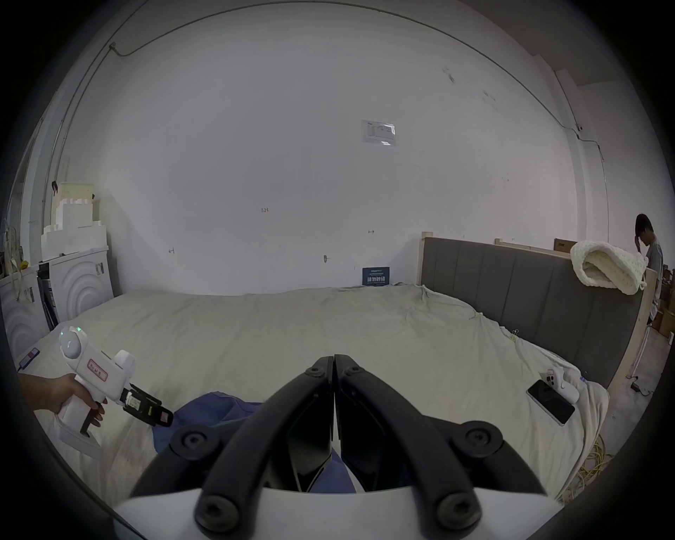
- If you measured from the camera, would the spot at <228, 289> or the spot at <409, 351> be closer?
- The spot at <409, 351>.
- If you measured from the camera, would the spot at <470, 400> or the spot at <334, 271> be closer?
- The spot at <470, 400>.
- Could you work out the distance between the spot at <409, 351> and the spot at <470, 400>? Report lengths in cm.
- 23 centimeters.
